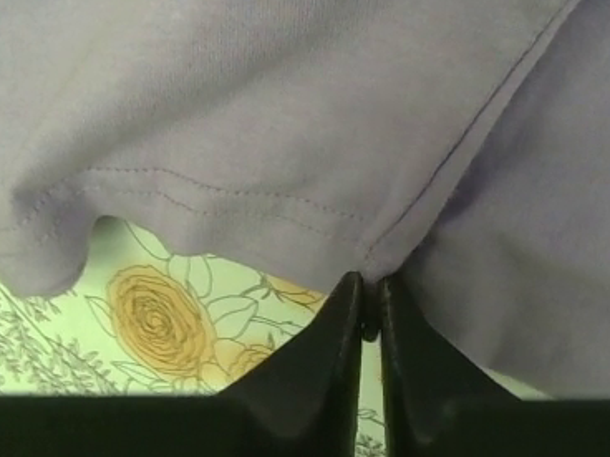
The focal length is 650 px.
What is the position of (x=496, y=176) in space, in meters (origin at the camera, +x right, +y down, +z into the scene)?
(0.040, -0.011, 0.132)

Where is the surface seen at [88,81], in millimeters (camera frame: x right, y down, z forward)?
(-48, -33, 150)

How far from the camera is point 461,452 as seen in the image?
35mm

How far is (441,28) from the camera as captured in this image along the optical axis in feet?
0.389

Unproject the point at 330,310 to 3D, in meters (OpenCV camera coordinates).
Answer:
(0.005, 0.015, 0.120)

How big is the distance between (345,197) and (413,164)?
0.020m

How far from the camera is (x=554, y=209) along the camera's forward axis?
12.9cm

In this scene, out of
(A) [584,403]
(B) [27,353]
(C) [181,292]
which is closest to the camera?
(A) [584,403]

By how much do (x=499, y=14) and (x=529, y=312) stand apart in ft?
0.218

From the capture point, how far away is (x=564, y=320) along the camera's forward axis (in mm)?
139

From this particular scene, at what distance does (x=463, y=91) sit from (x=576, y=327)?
5.8cm

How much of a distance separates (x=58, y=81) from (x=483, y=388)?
0.137 m

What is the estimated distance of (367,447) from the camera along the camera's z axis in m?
0.186

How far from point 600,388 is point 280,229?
82 mm

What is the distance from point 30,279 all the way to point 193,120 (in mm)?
69

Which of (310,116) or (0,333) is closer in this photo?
(310,116)

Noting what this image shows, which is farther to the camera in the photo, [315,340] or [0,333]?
[0,333]

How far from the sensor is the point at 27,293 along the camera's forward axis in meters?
0.188

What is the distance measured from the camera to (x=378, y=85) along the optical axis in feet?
0.427

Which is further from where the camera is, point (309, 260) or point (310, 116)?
point (309, 260)

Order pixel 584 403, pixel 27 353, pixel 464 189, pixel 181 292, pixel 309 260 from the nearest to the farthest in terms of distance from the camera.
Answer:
pixel 584 403
pixel 464 189
pixel 309 260
pixel 181 292
pixel 27 353

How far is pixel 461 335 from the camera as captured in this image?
0.501ft

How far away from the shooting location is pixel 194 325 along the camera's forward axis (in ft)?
0.657
